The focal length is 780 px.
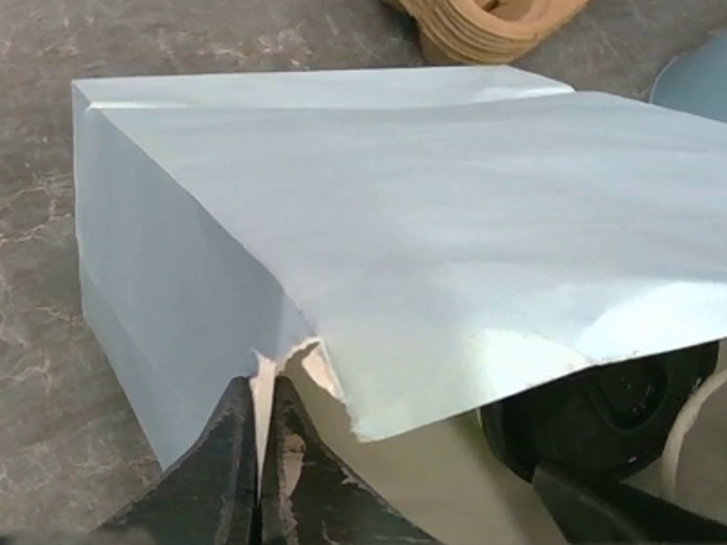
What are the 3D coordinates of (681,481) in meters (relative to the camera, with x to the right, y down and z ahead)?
(0.071, 0.048, 0.184)

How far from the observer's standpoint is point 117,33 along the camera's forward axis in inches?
15.30

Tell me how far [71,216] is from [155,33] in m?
0.109

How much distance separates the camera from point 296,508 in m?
0.086

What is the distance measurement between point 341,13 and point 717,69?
0.721ft

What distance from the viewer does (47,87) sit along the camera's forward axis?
14.49 inches

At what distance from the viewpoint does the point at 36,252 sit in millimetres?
348

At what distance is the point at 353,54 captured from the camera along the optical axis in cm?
44.0

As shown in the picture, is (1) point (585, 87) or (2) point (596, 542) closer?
(2) point (596, 542)

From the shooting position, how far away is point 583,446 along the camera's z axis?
0.228 meters

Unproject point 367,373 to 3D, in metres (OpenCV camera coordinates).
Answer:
(0.000, 0.016, 0.120)

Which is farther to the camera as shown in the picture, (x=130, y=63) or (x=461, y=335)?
(x=130, y=63)

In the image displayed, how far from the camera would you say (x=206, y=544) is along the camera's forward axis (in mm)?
74

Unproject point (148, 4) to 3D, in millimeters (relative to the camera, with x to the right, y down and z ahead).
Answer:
(-112, -140, 399)

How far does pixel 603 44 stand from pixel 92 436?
39.1cm

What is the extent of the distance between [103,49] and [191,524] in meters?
0.354

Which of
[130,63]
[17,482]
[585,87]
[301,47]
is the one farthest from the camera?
[585,87]

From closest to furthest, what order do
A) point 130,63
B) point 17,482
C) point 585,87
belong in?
point 17,482, point 130,63, point 585,87

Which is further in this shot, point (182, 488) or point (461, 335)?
point (461, 335)

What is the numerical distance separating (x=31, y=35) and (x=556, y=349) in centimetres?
33.8

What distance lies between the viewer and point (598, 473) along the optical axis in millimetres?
214

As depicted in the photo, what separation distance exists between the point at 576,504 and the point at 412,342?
0.111 metres

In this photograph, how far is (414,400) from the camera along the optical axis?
0.388 ft
